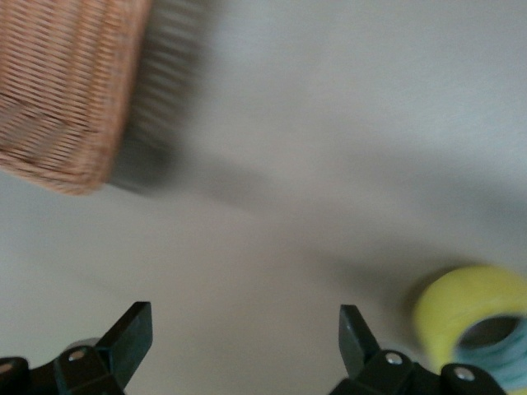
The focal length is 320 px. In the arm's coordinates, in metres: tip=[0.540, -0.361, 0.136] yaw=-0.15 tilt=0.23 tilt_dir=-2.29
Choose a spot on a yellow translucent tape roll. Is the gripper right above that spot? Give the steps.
Yellow translucent tape roll: pixel (471, 295)
Where the gripper would land: (274, 223)
Error right in the picture ≈ 0.165 m
Error up in the picture ≈ -0.045 m
Picture right, in the arm's axes = (cos(yaw), sin(yaw)) = (cos(-0.15), sin(-0.15)) = (0.989, -0.149)
Picture up, in the arm's axes = (-sin(yaw), cos(yaw)) = (0.149, 0.989)
Move = error right · picture right + error up · picture up = 0.165 · (0.989, -0.149) + (-0.045) · (0.149, 0.989) = (0.156, -0.069) m
Goal = tip + move = (0.540, -0.361) + (0.156, -0.069) = (0.696, -0.430) m
Length of the move = √(0.156² + (-0.069)²) = 0.171 m
Lined up (within 0.02 m)? 0.171 ≥ 0.02, so no
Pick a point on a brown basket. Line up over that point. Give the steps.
Brown basket: pixel (70, 51)
Where the gripper would land: (274, 223)
Error right in the picture ≈ -0.173 m
Error up in the picture ≈ 0.157 m
Picture right, in the arm's axes = (cos(yaw), sin(yaw)) = (cos(-0.15), sin(-0.15)) = (0.989, -0.149)
Picture up, in the arm's axes = (-sin(yaw), cos(yaw)) = (0.149, 0.989)
Move = error right · picture right + error up · picture up = -0.173 · (0.989, -0.149) + 0.157 · (0.149, 0.989) = (-0.148, 0.181) m
Goal = tip + move = (0.540, -0.361) + (-0.148, 0.181) = (0.392, -0.180) m
Length of the move = √((-0.148)² + 0.181²) = 0.234 m
Lined up already (within 0.02 m)? 0.234 ≥ 0.02, so no
